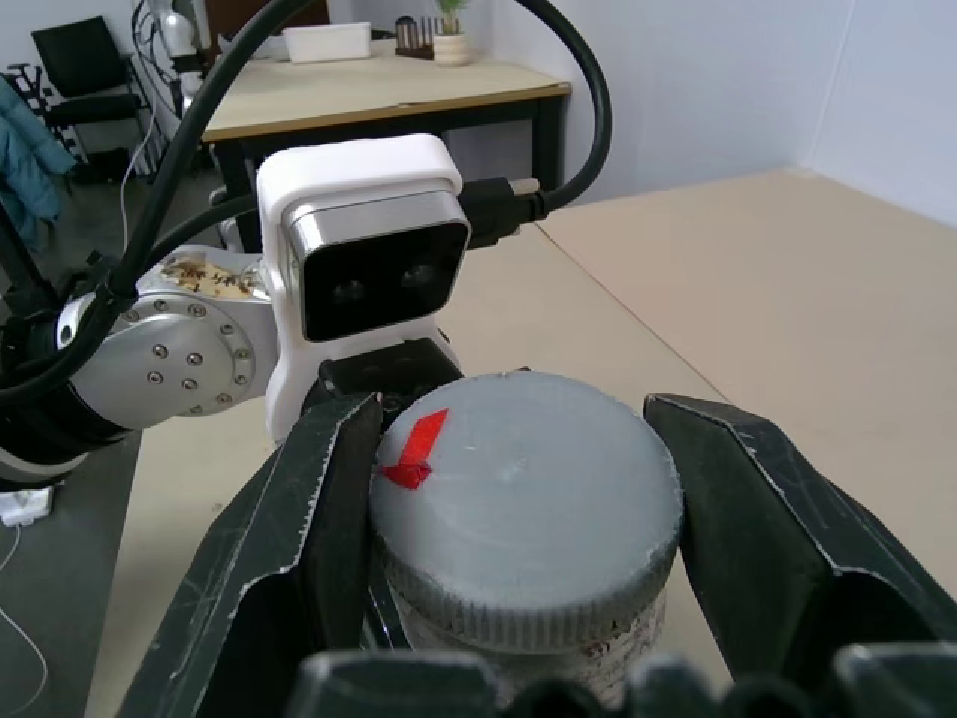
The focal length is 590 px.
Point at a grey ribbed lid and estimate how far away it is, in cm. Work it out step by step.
Location: (533, 545)
Edges: (373, 512), (681, 512)
Size in the image = 681 - 373 = 308 px
True size ≈ 4.3 cm
Distance from the camera = focal length * true size / size in the image = 590 * 4.3 / 308 = 8.2 cm
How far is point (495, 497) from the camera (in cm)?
8.4
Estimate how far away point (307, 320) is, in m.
0.151
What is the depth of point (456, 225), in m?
0.143
